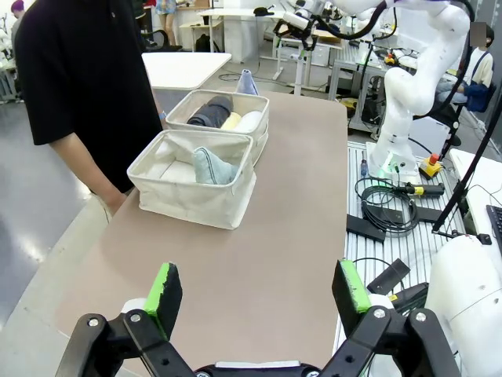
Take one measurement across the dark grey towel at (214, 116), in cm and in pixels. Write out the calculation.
Real size ~ 8.3 cm
Edges: (203, 105), (222, 124)
Size in pixels = sqrt((222 - 203)**2 + (124 - 105)**2) = 27 px
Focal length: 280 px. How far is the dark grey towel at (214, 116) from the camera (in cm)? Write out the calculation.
Depth = focal length * real size / size in pixels = 280 * 8.3 / 27 = 86.1 cm
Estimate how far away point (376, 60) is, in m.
2.404
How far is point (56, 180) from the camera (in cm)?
213.8
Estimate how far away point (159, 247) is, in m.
0.643
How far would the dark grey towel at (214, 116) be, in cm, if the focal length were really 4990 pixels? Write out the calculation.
Depth = focal length * real size / size in pixels = 4990 * 8.3 / 27 = 1534.0 cm
